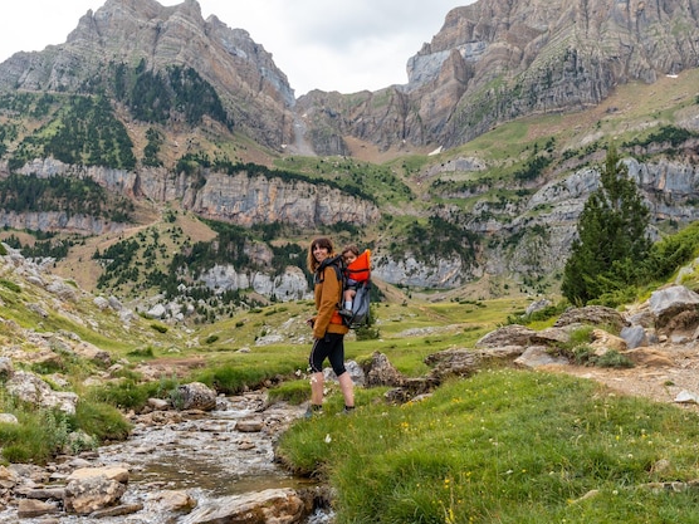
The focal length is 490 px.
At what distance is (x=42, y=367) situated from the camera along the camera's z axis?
875 inches

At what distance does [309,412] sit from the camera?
1451 cm

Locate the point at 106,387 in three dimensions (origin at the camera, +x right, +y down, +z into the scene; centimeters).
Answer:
(-1177, 609, 2376)

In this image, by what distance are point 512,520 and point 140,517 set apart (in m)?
7.77

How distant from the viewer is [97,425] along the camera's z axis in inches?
703

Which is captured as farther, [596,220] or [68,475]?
[596,220]

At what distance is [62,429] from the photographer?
1518 cm

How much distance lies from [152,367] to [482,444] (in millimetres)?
29684

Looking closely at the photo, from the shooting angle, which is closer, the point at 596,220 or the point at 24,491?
the point at 24,491

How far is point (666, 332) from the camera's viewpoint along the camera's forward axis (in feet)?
53.9

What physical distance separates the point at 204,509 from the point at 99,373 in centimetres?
2068

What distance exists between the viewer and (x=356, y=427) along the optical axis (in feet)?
38.5

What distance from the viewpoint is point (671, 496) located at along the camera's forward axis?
5825 millimetres

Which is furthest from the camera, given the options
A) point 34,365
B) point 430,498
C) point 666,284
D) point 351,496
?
point 666,284

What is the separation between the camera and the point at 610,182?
47098 millimetres

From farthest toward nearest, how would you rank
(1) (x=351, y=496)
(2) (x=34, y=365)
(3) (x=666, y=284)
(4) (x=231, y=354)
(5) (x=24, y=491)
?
(4) (x=231, y=354)
(3) (x=666, y=284)
(2) (x=34, y=365)
(5) (x=24, y=491)
(1) (x=351, y=496)

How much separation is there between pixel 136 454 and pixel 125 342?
34319 millimetres

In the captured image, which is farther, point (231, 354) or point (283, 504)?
point (231, 354)

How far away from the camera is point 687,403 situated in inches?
376

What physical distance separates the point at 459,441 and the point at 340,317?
4.65 m

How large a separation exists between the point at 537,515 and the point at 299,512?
212 inches

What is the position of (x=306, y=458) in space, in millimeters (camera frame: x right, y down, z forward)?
(-1104, 4997, 12519)

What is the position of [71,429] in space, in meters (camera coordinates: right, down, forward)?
(-9.39, 5.65, 16.57)
